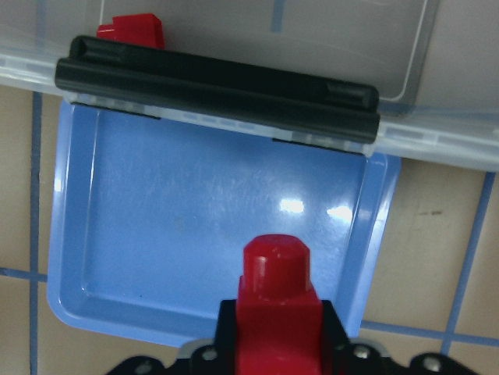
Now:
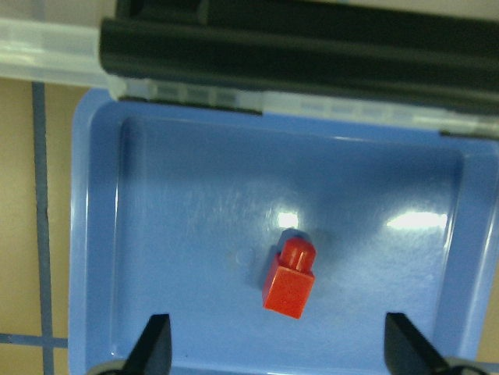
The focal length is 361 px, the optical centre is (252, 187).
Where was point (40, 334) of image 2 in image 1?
[28, 270]
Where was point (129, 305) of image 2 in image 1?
[99, 253]
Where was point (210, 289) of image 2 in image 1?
[162, 245]
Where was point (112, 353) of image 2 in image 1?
[83, 289]
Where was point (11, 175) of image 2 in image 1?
[11, 144]
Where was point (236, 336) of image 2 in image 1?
[181, 284]
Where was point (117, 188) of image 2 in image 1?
[93, 161]
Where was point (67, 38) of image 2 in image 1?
[39, 66]
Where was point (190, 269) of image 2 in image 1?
[147, 229]
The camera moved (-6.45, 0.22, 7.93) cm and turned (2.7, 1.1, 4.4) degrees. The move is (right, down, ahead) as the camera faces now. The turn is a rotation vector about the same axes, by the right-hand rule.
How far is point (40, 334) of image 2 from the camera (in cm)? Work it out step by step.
Match in image 1: (28, 270)
Lens distortion: small
Corrected for the turn = (28, 270) rotated by (-2.7, -1.1, -4.4) degrees = (23, 307)
Disparity in y = 307 − 334 = -27 px
Pixels from centre = 307 − 187 = 120 px
Depth = (focal length × move down − pixels from centre × move ahead) ÷ disparity = (361 × 0.22 − 120 × 7.93) ÷ (-27) = (79.42 − 951.6) ÷ (-27) = -872.18 ÷ (-27) = 32.3 cm
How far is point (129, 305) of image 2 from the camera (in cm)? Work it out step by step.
Match in image 1: (99, 253)
Lens distortion: small
Corrected for the turn = (99, 253) rotated by (-2.7, -1.1, -4.4) degrees = (95, 283)
Disparity in x = 95 − 129 = -34 px
Pixels from centre = 95 − 252 = -157 px
Depth = (focal length × move right − pixels from centre × move ahead) ÷ disparity = (361 × (-6.45) − (-157) × 7.93) ÷ (-34) = (-2328.45 − (-1245.01)) ÷ (-34) = -1083.44 ÷ (-34) = 31.9 cm
